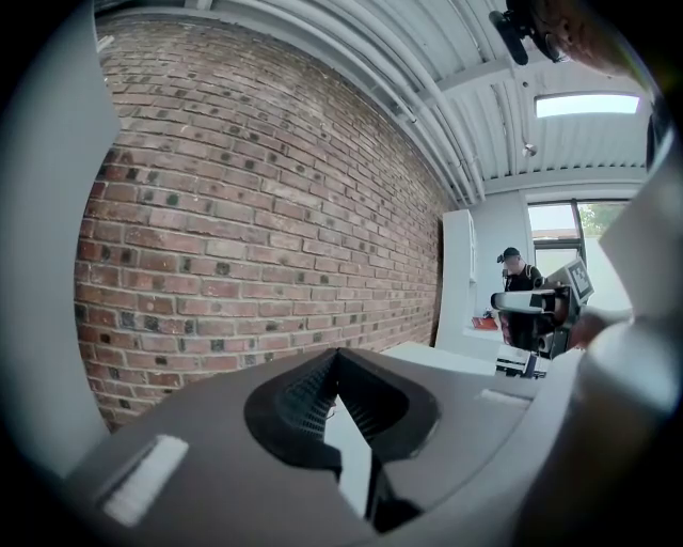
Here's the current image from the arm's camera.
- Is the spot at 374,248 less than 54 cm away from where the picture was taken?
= nope
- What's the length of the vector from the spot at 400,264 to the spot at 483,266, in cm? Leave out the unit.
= 210.8
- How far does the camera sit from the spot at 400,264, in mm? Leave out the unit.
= 997
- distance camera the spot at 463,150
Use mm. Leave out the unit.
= 1141
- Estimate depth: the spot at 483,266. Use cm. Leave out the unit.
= 199.0
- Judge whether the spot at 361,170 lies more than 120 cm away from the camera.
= nope
